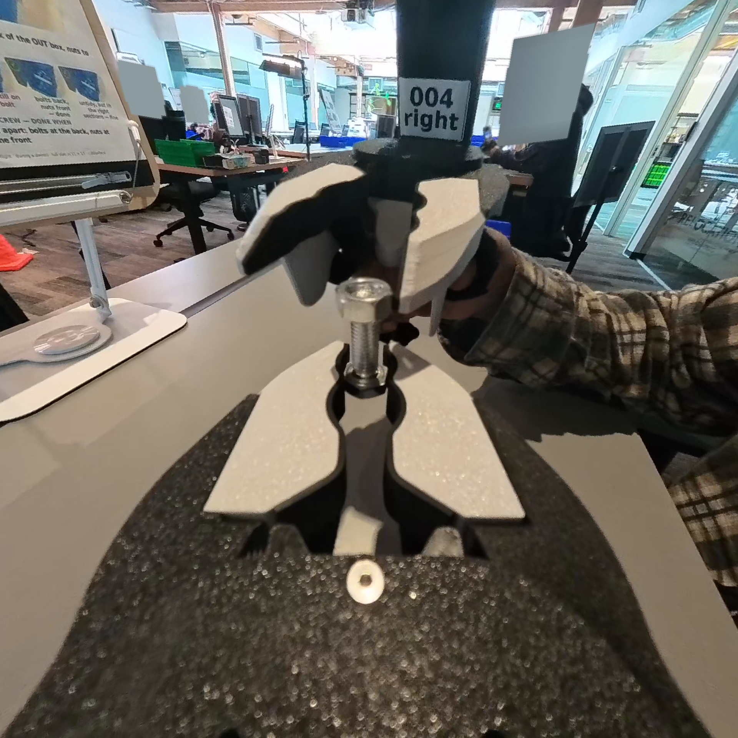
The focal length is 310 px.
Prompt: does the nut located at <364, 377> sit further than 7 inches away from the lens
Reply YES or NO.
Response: NO

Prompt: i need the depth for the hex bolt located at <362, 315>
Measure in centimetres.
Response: 9.2 centimetres

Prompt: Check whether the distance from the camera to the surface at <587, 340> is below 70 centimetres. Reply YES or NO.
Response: YES

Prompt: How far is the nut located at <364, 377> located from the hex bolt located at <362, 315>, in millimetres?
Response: 27 millimetres

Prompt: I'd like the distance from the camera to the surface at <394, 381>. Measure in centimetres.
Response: 10.2 centimetres

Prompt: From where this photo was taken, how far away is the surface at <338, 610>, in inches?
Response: 1.8 inches

